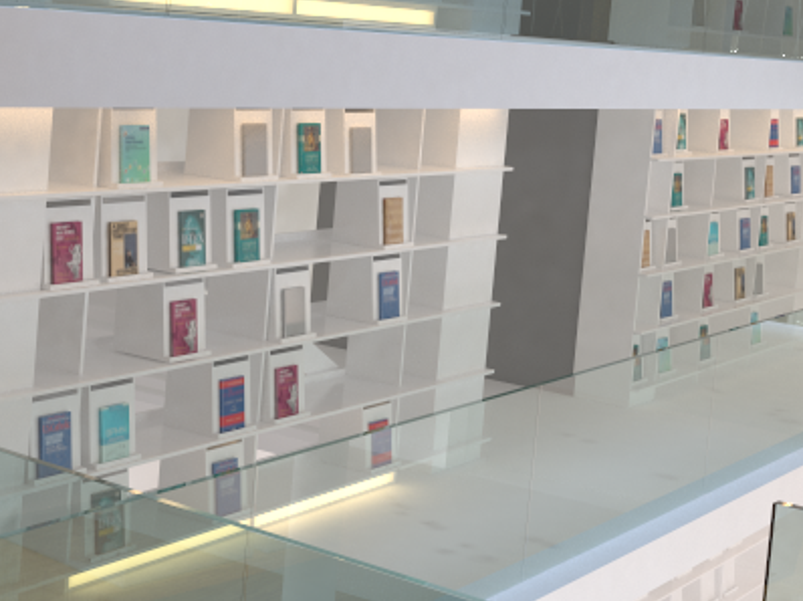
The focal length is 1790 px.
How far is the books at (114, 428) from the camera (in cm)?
633.1
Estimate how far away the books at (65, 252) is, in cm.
601.1
